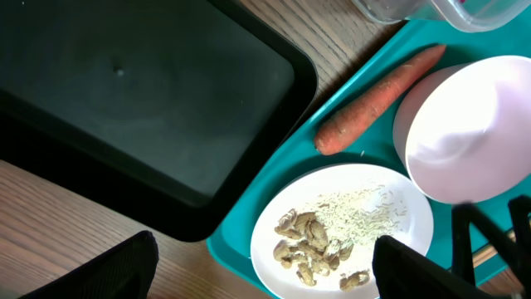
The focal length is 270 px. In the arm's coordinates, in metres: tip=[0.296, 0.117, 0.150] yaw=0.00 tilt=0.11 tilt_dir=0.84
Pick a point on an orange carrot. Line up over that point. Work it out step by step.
Orange carrot: pixel (349, 123)
Going straight down, the gripper lands at: (253, 123)
Error right in the picture ≈ 0.077 m
Error up in the picture ≈ 0.008 m
Picture right, in the arm's axes = (cos(yaw), sin(yaw)) = (cos(0.00), sin(0.00)) = (1.000, 0.000)
Picture up, in the arm's axes = (-sin(yaw), cos(yaw)) = (0.000, 1.000)
Move = error right × picture right + error up × picture up = 0.077 × (1.000, 0.000) + 0.008 × (0.000, 1.000) = (0.077, 0.008) m
Target = tip + move = (0.296, 0.117) + (0.077, 0.008) = (0.373, 0.125) m
Length of the move = √(0.077² + 0.008²) = 0.077 m
Lined up before the move (within 0.02 m)? 0.077 ≥ 0.02, so no
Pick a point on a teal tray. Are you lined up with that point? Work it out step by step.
Teal tray: pixel (295, 159)
Going straight down, the gripper lands at: (253, 123)
Error right in the picture ≈ 0.040 m
Error up in the picture ≈ -0.034 m
Picture right, in the arm's axes = (cos(yaw), sin(yaw)) = (cos(0.00), sin(0.00)) = (1.000, 0.000)
Picture up, in the arm's axes = (-sin(yaw), cos(yaw)) = (0.000, 1.000)
Move = error right × picture right + error up × picture up = 0.040 × (1.000, 0.000) + (-0.034) × (0.000, 1.000) = (0.040, -0.034) m
Target = tip + move = (0.296, 0.117) + (0.040, -0.034) = (0.336, 0.083) m
Length of the move = √(0.040² + (-0.034)²) = 0.052 m
Lined up (within 0.02 m)? 0.052 ≥ 0.02, so no
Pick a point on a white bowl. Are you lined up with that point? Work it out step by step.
White bowl: pixel (461, 129)
Going straight down, the gripper lands at: (253, 123)
Error right in the picture ≈ 0.196 m
Error up in the picture ≈ -0.005 m
Picture right, in the arm's axes = (cos(yaw), sin(yaw)) = (cos(0.00), sin(0.00)) = (1.000, 0.000)
Picture up, in the arm's axes = (-sin(yaw), cos(yaw)) = (0.000, 1.000)
Move = error right × picture right + error up × picture up = 0.196 × (1.000, 0.000) + (-0.005) × (0.000, 1.000) = (0.196, -0.005) m
Target = tip + move = (0.296, 0.117) + (0.196, -0.005) = (0.492, 0.112) m
Length of the move = √(0.196² + (-0.005)²) = 0.196 m
Lined up (within 0.02 m)? 0.196 ≥ 0.02, so no
